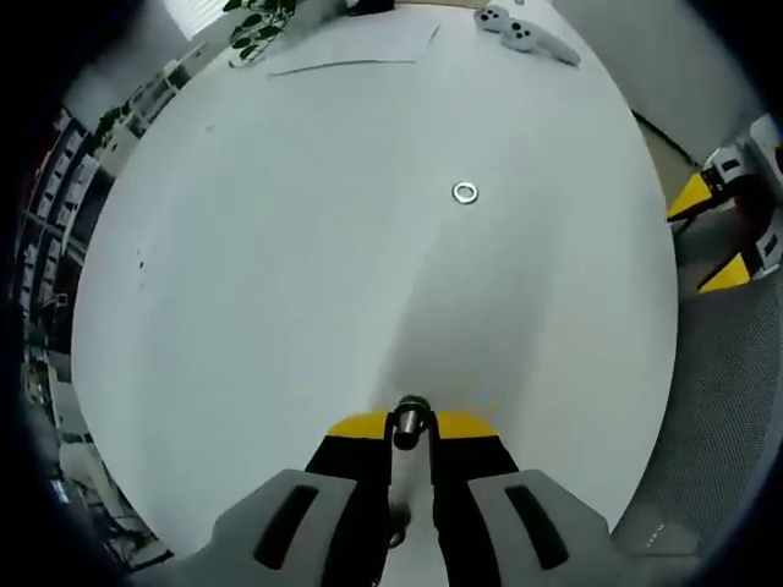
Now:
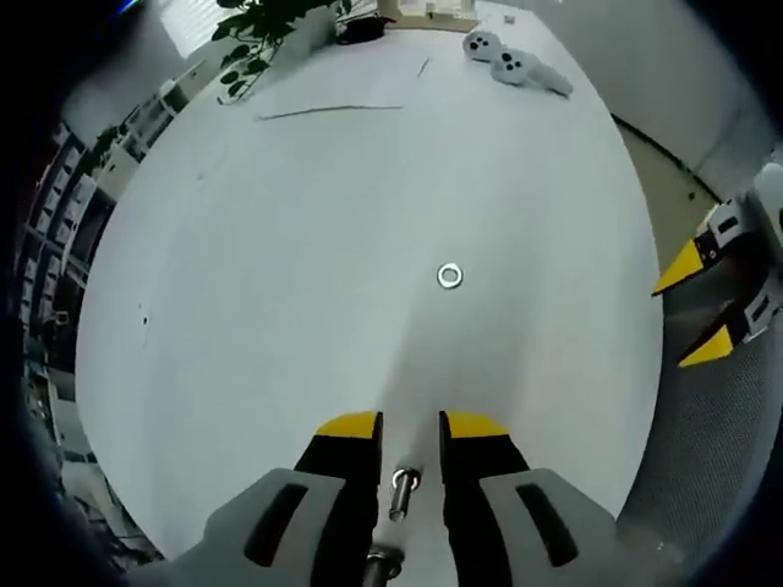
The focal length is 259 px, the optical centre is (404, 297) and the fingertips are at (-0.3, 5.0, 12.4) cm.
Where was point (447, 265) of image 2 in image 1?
[461, 183]
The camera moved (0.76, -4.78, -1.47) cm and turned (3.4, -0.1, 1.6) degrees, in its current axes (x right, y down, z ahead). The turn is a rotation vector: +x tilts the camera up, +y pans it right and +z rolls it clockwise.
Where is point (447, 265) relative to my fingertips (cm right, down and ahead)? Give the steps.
Match in image 1: (461, 183)
Lens distortion: too large to triangulate
Estimated depth ≈ 19.2 cm
Right of the camera = (x - centre x) · depth / focal length = (447 - 404) · 19.2 / 259 = 3.2 cm
Down from the camera = (y - centre y) · depth / focal length = (265 - 297) · 19.2 / 259 = -2.4 cm
Offset = (right, down, depth) - fingertips = (3.2, -2.4, 19.2) - (-0.3, 5.0, 12.4) = (3.5, -7.4, 6.8) cm
Between the fingers? no
